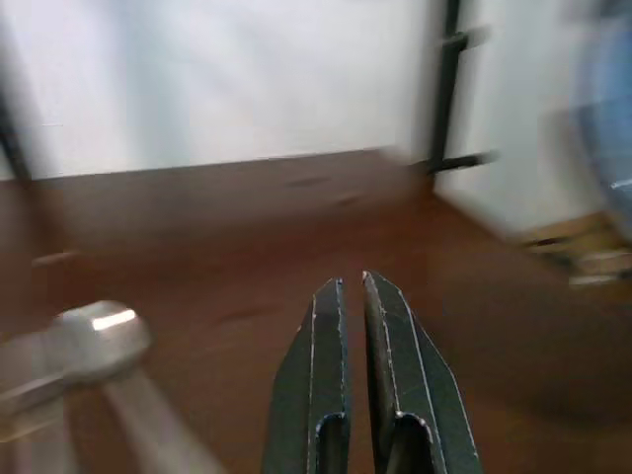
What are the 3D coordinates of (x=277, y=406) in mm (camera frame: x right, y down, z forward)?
(-7, 29, 69)

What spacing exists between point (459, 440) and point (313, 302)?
41 millimetres

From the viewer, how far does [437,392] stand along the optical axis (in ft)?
0.23

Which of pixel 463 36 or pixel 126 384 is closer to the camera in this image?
pixel 126 384

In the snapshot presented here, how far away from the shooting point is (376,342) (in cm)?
8.1

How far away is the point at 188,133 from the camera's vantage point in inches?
31.27

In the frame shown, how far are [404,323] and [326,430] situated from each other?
2.9 centimetres

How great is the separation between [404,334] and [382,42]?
2.842 feet

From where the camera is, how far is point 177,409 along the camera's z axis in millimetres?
214

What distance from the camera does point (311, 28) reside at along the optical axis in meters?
0.78

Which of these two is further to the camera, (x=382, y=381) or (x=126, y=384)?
(x=126, y=384)

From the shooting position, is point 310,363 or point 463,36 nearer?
point 310,363

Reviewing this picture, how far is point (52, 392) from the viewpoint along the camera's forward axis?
0.733 ft

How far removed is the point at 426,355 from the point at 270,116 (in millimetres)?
804

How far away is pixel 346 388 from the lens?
70 millimetres

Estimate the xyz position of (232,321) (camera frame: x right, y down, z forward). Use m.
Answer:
(-0.059, 0.059, 0.275)

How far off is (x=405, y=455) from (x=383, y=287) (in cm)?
3.7

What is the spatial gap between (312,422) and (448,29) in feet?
2.77

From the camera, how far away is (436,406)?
6.7 cm

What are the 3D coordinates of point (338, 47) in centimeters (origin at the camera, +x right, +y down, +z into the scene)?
(4.1, -38.0, 80.7)

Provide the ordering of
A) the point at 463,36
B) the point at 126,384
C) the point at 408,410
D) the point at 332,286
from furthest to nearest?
the point at 463,36 → the point at 126,384 → the point at 332,286 → the point at 408,410

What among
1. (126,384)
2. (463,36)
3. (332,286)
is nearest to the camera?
(332,286)

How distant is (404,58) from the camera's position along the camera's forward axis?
85.5 cm
